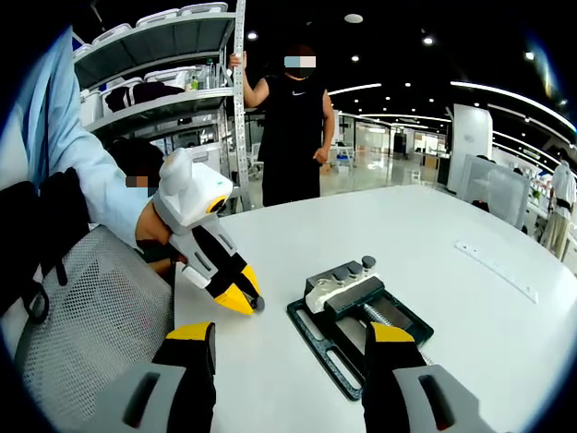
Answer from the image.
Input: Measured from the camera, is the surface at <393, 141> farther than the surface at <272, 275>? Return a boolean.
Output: true
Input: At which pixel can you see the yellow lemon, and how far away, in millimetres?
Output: This image doesn't seem to have a yellow lemon in it.
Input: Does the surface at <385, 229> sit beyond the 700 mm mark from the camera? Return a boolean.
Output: false
